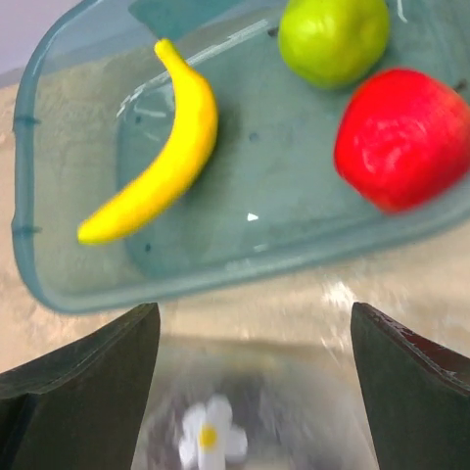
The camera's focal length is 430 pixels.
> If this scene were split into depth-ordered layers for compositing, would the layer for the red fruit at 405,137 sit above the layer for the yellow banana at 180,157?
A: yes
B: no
A
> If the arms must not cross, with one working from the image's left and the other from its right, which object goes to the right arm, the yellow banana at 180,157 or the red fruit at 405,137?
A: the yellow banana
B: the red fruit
B
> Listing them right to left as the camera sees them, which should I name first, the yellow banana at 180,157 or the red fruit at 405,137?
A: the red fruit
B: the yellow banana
A
